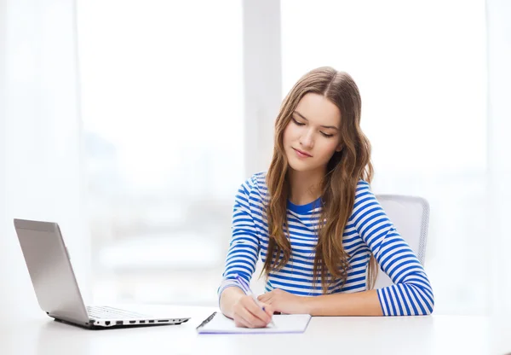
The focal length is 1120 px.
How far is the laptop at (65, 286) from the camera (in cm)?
213.5
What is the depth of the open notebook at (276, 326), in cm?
206.1
